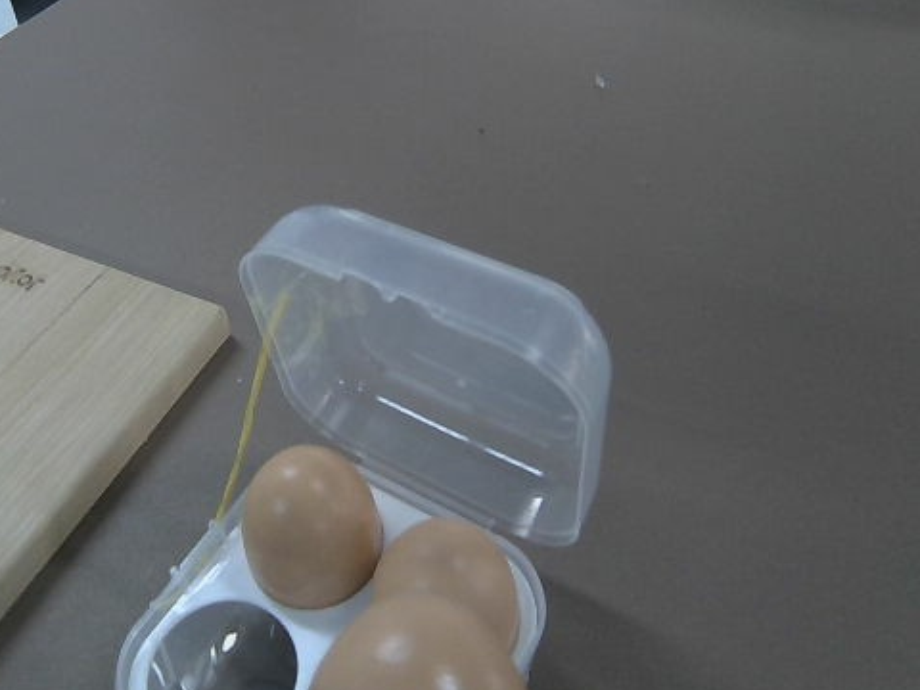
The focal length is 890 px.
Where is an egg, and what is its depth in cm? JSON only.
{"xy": [313, 533], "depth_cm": 25.6}
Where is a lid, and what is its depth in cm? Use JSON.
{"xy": [445, 363], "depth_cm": 27.2}
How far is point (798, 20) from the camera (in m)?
0.564
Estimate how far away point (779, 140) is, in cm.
47.2
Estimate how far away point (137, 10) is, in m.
0.633
